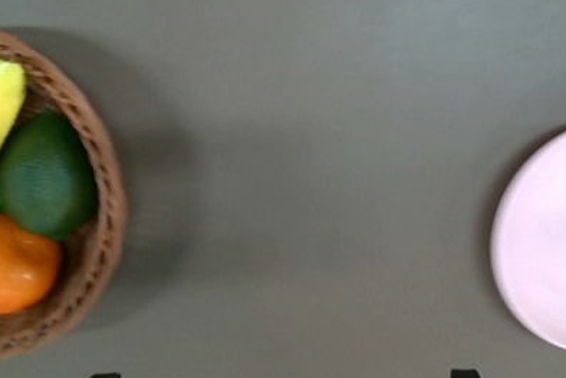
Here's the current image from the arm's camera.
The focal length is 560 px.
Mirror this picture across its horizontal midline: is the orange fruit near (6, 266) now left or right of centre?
Left
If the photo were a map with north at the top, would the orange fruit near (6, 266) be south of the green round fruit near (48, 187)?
Yes
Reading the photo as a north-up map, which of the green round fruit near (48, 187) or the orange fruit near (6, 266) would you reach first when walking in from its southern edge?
The orange fruit
